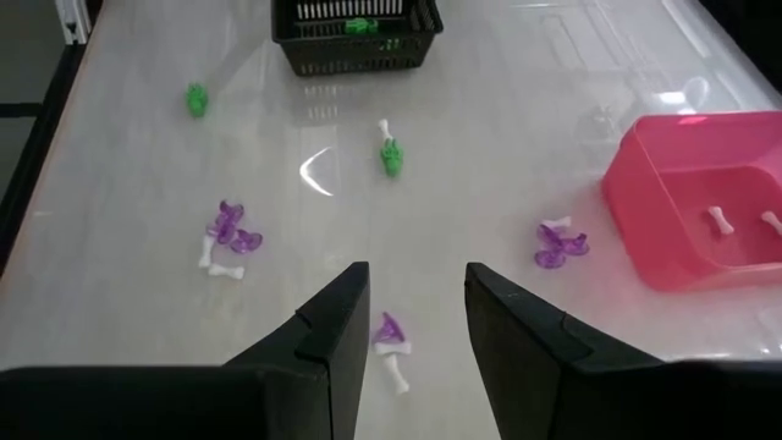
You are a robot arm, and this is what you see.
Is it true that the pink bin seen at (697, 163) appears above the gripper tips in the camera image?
yep
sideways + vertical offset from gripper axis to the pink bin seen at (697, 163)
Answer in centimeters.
26 cm right, then 2 cm down
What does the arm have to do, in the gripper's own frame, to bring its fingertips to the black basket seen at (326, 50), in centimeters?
7 cm left, then 7 cm up, then 30 cm forward
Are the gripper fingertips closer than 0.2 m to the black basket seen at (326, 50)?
nope
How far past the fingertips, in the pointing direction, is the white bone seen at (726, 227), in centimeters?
around 21 cm
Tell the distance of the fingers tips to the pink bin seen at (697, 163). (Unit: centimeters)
around 37 cm
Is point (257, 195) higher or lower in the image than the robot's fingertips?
higher
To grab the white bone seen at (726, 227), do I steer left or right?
right
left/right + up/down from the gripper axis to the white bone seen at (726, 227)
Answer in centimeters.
27 cm right, then 7 cm down
